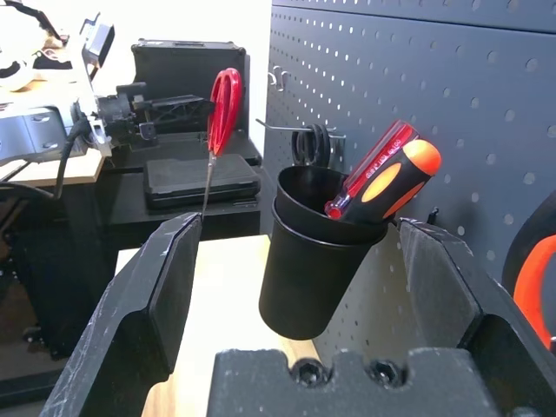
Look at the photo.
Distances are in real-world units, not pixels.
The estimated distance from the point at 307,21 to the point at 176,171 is 735mm.
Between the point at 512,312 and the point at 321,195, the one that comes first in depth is the point at 512,312.
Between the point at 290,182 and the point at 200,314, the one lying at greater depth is the point at 200,314.
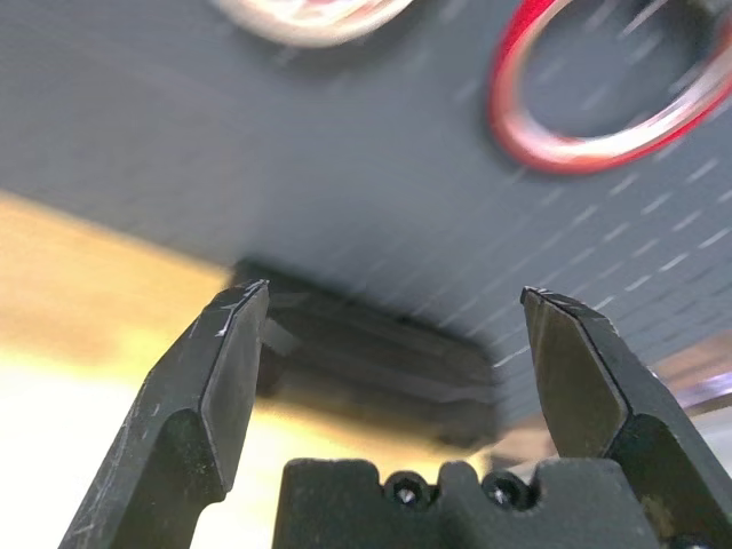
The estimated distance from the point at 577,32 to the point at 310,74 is 107mm.
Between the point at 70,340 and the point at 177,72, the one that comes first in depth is the point at 177,72.
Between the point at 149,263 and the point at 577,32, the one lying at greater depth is the point at 149,263.
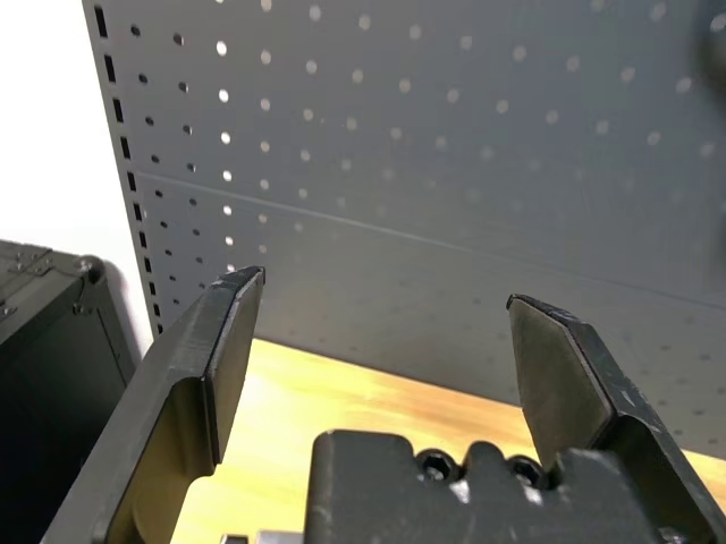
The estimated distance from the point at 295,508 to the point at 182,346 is 216mm.
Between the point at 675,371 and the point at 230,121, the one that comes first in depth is the point at 230,121.
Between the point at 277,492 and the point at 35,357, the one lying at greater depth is the point at 35,357.
